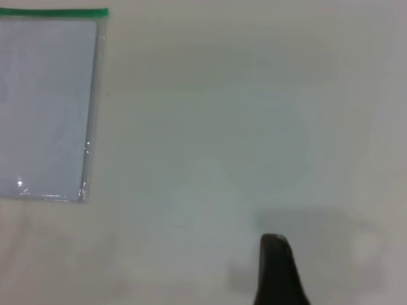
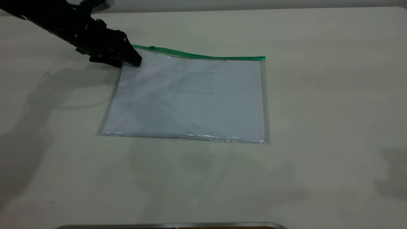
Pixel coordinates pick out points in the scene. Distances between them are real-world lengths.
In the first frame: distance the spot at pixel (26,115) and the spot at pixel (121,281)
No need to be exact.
0.23 m
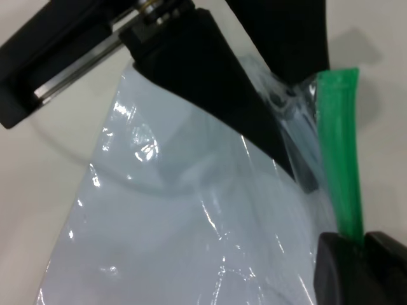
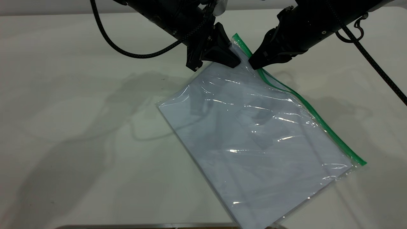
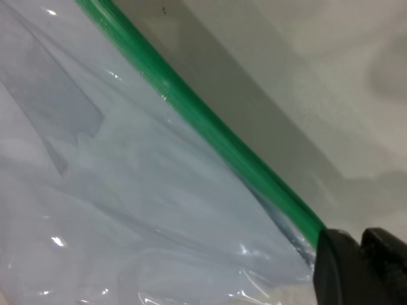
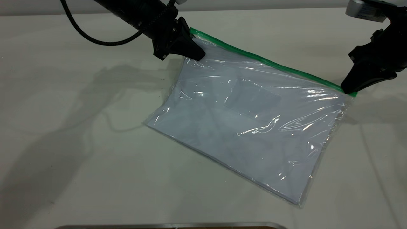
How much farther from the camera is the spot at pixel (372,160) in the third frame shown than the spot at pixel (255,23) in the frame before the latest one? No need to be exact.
0.04 m
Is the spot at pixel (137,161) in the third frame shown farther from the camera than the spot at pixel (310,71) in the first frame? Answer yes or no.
no
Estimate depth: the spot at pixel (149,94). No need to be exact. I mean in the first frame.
0.46 m
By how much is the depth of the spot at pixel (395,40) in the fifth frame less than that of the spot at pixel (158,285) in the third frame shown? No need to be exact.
0.07 m
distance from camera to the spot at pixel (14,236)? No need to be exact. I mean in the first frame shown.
0.45 m
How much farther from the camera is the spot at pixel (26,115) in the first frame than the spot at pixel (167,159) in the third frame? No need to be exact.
0.22 m
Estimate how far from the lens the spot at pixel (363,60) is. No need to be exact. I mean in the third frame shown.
0.24 m
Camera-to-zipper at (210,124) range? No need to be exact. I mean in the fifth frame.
0.15 m
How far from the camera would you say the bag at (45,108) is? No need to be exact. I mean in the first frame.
0.47 m
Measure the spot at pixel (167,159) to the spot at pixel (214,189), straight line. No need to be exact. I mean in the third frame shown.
0.04 m
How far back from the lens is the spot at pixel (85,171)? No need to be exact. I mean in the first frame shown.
0.45 m
